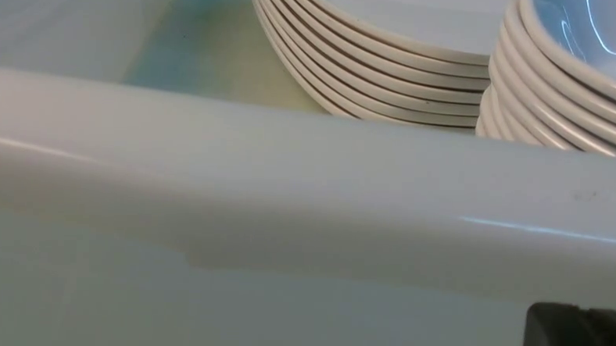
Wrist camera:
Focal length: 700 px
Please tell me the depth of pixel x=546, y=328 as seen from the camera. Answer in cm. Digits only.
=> 10.5
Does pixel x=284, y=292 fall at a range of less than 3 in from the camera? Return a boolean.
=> false
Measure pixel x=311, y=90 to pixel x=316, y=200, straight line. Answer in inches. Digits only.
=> 10.2
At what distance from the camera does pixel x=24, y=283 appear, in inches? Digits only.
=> 7.1
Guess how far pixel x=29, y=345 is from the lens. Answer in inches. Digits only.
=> 8.0
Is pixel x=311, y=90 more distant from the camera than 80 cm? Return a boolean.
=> false
